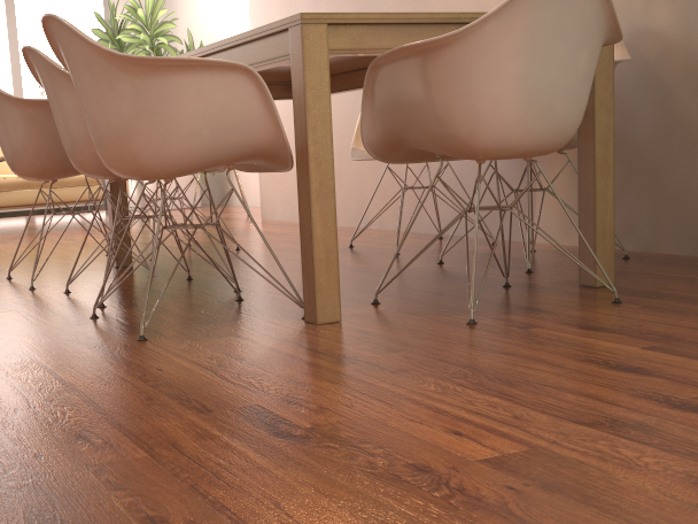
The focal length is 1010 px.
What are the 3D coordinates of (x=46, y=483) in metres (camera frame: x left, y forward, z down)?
(0.45, 1.45, 0.33)

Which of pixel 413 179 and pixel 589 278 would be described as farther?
pixel 413 179

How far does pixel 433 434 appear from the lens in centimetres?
163

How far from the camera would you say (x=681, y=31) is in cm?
381

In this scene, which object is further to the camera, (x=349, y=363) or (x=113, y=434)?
(x=349, y=363)

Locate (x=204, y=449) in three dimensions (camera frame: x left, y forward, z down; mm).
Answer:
(230, 1593, 300)

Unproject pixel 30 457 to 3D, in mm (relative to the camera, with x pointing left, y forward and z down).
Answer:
(512, 1581, 315)

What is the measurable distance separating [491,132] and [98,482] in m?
1.56

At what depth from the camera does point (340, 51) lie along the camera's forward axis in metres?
2.71

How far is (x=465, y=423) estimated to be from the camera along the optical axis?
169 centimetres

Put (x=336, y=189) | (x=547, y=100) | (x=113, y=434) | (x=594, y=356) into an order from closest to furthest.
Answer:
(x=113, y=434)
(x=594, y=356)
(x=547, y=100)
(x=336, y=189)

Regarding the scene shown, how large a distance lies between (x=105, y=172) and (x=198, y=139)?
0.80m

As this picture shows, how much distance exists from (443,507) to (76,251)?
4.48 m

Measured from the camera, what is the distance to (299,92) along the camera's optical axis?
8.80ft

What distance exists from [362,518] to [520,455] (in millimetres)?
339

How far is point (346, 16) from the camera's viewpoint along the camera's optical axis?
269 cm

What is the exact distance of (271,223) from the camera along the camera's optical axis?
6.83 meters

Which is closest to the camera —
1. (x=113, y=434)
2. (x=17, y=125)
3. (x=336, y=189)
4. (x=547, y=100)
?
(x=113, y=434)

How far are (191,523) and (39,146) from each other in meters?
2.86

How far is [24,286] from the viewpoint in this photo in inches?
155

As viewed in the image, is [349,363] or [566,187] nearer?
[349,363]

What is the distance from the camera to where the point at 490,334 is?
247 centimetres

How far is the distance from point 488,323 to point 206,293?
1.19 meters
